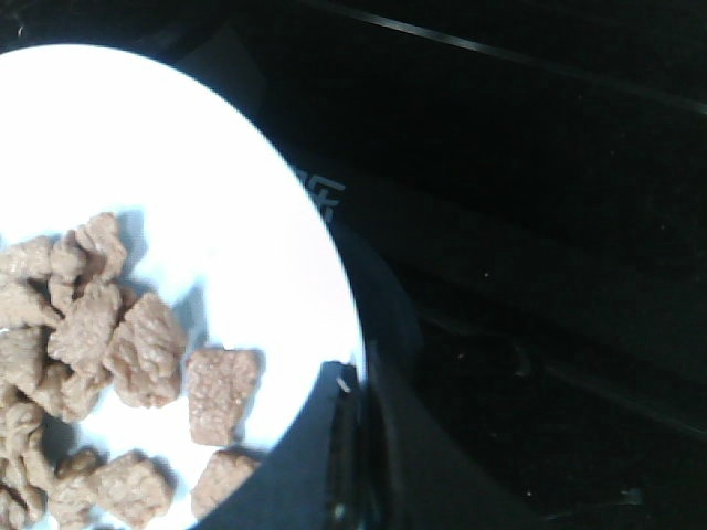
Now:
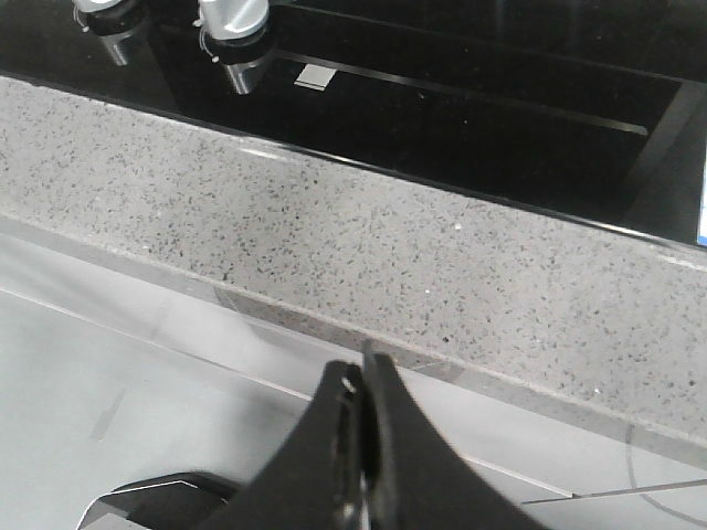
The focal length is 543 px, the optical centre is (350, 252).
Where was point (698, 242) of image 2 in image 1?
out of view
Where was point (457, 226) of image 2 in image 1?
out of view
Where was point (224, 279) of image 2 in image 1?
out of view
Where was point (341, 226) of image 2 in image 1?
out of view
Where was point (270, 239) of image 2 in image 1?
out of view
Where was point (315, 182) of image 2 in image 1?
out of view
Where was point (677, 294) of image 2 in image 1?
out of view
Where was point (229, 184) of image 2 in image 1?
out of view
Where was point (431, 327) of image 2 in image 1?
out of view
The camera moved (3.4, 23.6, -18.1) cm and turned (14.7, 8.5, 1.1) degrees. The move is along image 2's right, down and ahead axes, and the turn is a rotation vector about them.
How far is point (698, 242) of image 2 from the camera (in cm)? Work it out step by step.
In image 1: out of view, so can't triangulate
Estimated depth ≈ 26.0 cm
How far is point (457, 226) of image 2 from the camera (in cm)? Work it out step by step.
In image 1: out of view, so can't triangulate
Estimated depth ≈ 27.9 cm
